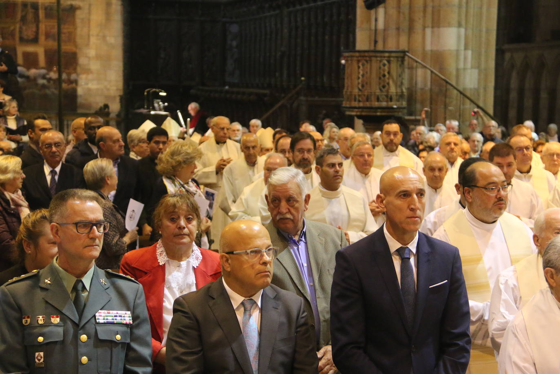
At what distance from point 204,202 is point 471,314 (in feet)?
8.80

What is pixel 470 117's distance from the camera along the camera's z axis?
568 inches

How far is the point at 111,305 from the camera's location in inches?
132

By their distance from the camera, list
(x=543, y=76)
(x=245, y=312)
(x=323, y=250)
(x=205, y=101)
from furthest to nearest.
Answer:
1. (x=205, y=101)
2. (x=543, y=76)
3. (x=323, y=250)
4. (x=245, y=312)

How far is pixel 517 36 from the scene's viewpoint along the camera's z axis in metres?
18.8

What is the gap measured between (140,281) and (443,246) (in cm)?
165

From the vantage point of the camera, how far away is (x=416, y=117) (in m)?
14.1

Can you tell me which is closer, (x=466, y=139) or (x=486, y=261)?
(x=486, y=261)

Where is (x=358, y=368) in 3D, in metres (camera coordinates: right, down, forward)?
(0.36, 0.85, 3.50)

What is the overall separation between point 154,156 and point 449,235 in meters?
3.48

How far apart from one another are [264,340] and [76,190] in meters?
1.12

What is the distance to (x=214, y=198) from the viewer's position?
24.2 feet

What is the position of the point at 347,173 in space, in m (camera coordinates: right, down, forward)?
(0.71, -0.14, 7.91)

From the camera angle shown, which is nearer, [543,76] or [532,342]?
[532,342]

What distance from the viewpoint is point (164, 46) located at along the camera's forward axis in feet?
84.7

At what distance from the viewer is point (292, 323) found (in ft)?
11.4

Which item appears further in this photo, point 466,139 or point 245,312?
point 466,139

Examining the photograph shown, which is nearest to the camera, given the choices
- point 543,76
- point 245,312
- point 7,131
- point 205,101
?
point 245,312

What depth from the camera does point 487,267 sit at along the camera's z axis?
15.9ft

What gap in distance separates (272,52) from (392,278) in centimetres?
1955

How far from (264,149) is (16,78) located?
1007 cm

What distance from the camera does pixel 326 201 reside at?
20.0ft

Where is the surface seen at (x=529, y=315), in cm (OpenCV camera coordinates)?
(118, 60, 354)
